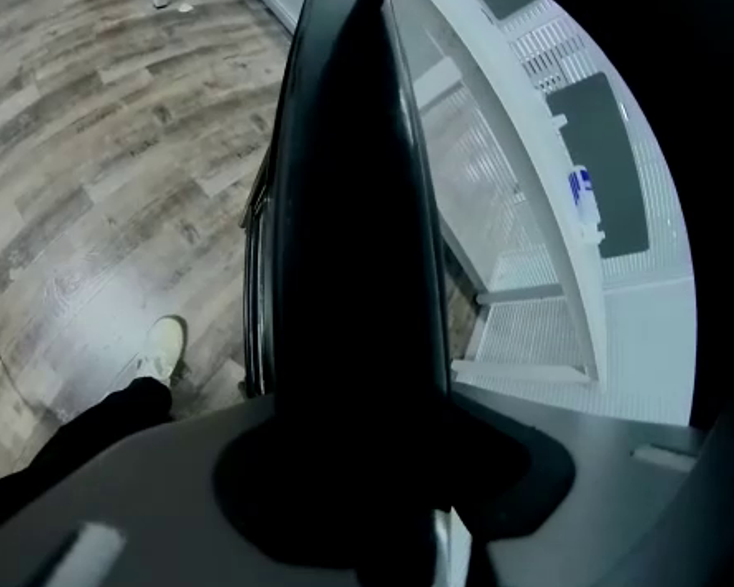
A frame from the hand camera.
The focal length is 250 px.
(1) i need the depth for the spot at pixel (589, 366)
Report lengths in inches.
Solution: Close to 27.8 in.
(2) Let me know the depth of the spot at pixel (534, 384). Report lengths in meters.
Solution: It's 0.987 m away.
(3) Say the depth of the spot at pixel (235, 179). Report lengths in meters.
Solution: The depth is 0.733 m.
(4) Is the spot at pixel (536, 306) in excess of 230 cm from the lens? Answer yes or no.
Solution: no
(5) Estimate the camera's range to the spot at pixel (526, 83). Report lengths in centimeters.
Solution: 44.1 cm or so.
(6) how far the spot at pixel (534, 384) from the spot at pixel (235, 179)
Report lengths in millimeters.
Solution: Just about 1479 mm.
